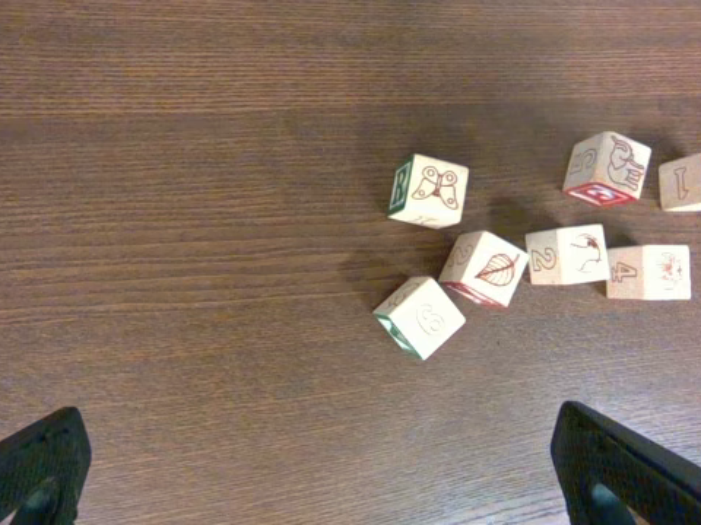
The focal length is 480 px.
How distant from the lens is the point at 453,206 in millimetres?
247

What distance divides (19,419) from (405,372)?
199 millimetres

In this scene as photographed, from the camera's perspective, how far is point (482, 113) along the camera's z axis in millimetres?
288

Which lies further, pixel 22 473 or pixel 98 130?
pixel 98 130

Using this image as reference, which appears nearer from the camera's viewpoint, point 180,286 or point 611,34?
point 180,286

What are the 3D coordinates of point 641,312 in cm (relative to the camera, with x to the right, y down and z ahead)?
(18.2, 3.2, 30.5)

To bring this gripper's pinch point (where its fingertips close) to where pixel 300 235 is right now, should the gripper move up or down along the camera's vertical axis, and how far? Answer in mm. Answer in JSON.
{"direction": "up", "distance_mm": 49}

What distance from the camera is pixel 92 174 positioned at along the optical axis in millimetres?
237

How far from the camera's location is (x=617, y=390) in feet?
0.978

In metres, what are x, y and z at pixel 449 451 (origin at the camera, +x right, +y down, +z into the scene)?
(0.055, 0.107, 0.271)

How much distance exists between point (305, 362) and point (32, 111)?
19.2cm

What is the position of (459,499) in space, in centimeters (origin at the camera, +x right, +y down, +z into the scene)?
(6.1, 13.5, 27.1)

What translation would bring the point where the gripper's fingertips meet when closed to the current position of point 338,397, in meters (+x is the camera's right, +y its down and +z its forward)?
(-0.001, 0.040, 0.164)

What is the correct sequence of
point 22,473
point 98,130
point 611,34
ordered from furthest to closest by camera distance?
point 611,34, point 98,130, point 22,473

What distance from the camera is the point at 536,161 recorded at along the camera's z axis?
294 millimetres

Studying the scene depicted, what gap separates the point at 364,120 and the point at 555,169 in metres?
0.123

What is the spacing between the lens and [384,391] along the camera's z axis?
0.265 metres

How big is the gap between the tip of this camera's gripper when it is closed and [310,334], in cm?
16.3

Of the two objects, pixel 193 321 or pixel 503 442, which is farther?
pixel 503 442

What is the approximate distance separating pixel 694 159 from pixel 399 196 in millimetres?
183

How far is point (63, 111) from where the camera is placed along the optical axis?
0.235 meters

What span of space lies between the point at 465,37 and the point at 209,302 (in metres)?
0.217

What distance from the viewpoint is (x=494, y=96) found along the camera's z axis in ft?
0.954

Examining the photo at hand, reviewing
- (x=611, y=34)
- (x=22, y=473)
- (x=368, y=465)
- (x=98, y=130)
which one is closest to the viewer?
(x=22, y=473)

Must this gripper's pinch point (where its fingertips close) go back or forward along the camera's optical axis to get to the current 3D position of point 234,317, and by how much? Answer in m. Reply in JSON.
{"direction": "forward", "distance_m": 0.154}

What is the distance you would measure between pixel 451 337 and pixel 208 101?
0.620 feet

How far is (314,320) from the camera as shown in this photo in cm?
25.8
